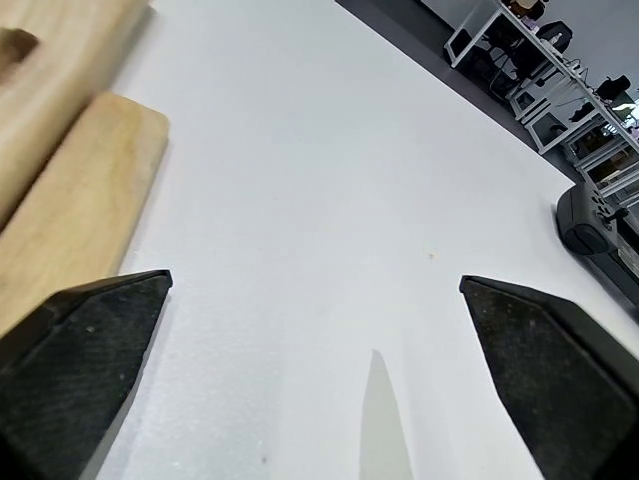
- distance from camera to point 138,65: 0.15m.
- est. distance point 18,358 to point 259,197: 0.11m.
- point 320,363 range from camera: 0.12m.
- point 318,294 depth (from camera): 0.13m.
- depth order point 251,420 vs point 18,358 - farther: Point 251,420.
- point 259,197 camera range: 0.14m.
- point 14,195 depth (from camera): 0.09m.
- Euclidean point 138,65–point 318,294: 0.14m.
